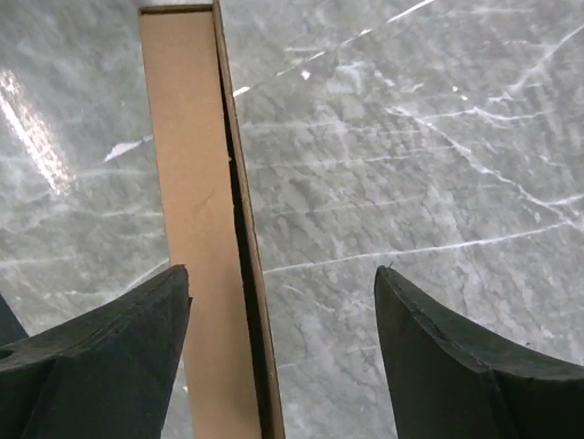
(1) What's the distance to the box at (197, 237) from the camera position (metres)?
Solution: About 0.190 m.
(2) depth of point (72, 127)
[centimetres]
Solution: It's roughly 29.8 cm from the lens.
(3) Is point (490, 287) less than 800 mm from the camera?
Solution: Yes.
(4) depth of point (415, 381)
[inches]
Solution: Its depth is about 3.9 in.
